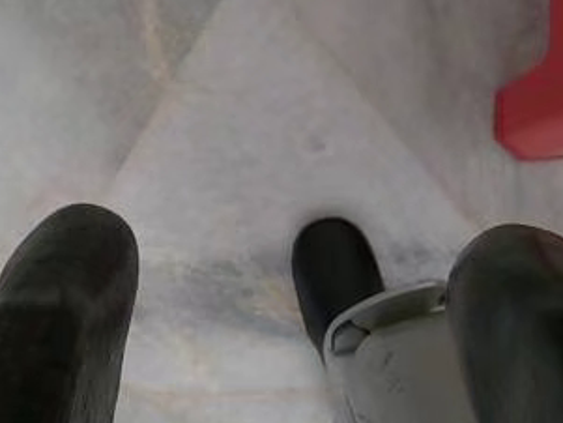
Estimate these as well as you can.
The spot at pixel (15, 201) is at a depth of 64.5 cm.
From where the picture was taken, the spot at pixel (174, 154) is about 63.8 cm away.
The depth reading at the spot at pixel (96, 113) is 63.7 cm.
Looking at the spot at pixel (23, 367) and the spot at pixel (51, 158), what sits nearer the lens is the spot at pixel (23, 367).
